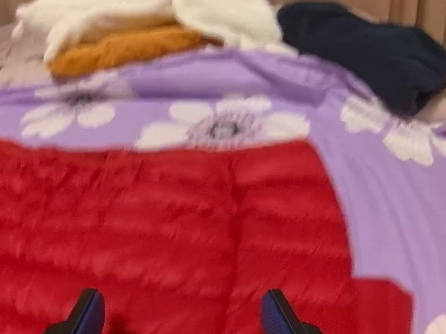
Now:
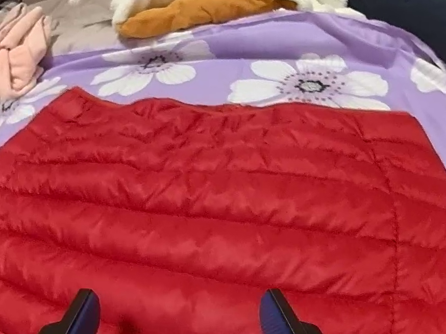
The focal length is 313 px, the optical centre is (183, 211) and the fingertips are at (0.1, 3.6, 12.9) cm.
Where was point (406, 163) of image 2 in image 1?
[281, 215]
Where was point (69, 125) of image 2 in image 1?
out of view
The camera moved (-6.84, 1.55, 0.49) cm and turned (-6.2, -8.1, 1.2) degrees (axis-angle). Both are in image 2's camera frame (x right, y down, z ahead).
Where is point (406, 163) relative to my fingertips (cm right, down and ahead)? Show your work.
Same point in image 1: (281, 215)
Lens distortion: too large to triangulate
Estimated depth ~ 17.8 cm
Right of the camera ~ 15.8 cm
Down from the camera ~ -3.4 cm
Offset = (right, down, depth) - fingertips = (15.8, -3.4, 17.8) - (0.1, 3.6, 12.9) = (15.7, -7.0, 4.9) cm
Between the fingers? no
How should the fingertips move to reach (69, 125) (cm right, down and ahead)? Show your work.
Same point in image 1: out of view, so can't triangulate
Estimated depth ~ 28.9 cm
Right of the camera ~ -11.4 cm
Down from the camera ~ -8.6 cm
Offset = (right, down, depth) - fingertips = (-11.4, -8.6, 28.9) - (0.1, 3.6, 12.9) = (-11.5, -12.2, 16.0) cm
Between the fingers? no
